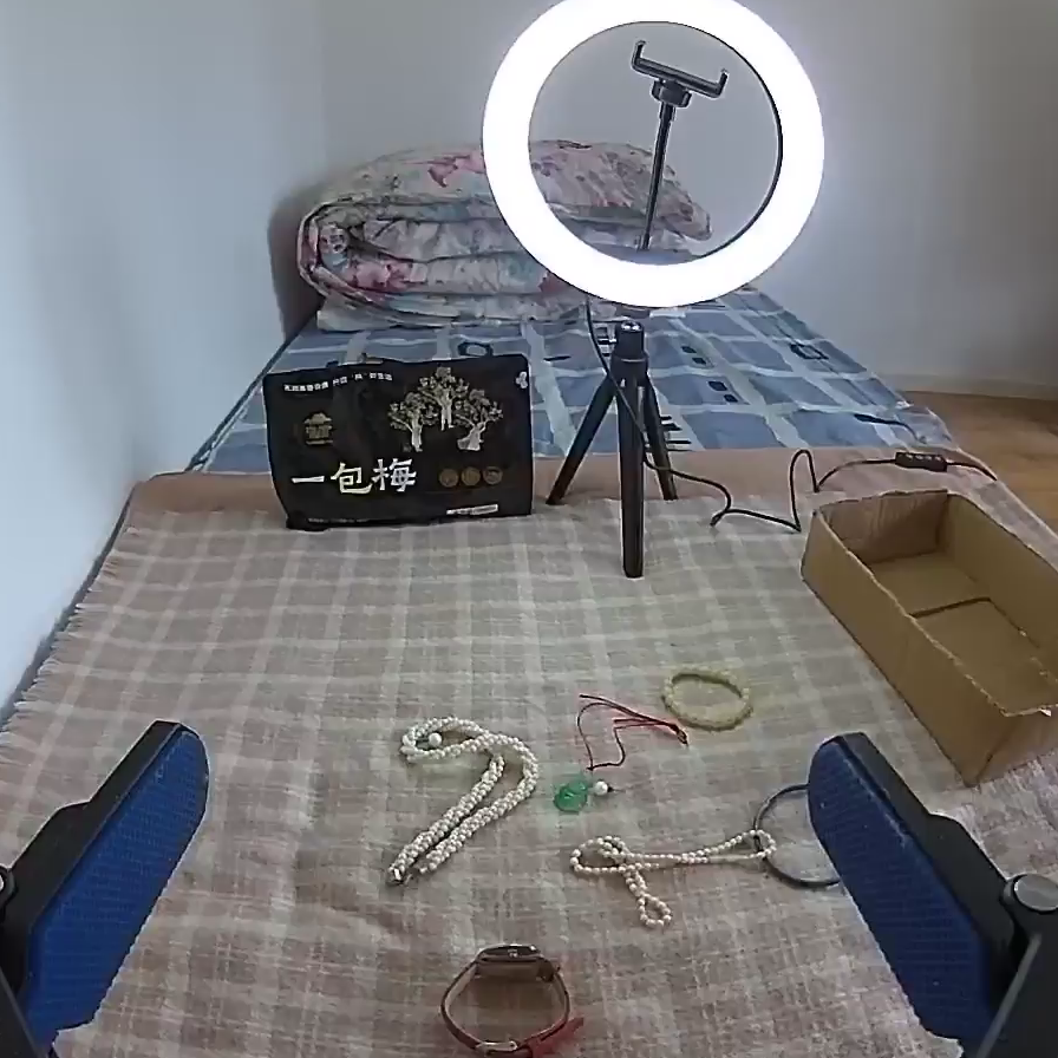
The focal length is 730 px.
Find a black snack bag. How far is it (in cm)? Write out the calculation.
Position in the image: (399, 444)
Opposite edges: (267, 449), (531, 433)
Size in the image = sqrt((531 - 267)**2 + (449 - 433)**2) = 264 px
Physical size ~ 23.5 cm
Depth = focal length * physical size / size in the image = 730 * 23.5 / 264 = 65.0 cm
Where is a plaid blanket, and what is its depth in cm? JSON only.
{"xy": [287, 680], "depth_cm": 47.8}
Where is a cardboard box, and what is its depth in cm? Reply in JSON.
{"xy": [960, 609], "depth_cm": 51.2}
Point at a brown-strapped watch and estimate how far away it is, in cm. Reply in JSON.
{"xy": [508, 1001], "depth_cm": 28.9}
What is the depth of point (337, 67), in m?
1.42
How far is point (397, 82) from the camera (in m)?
1.45
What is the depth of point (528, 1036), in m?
0.27
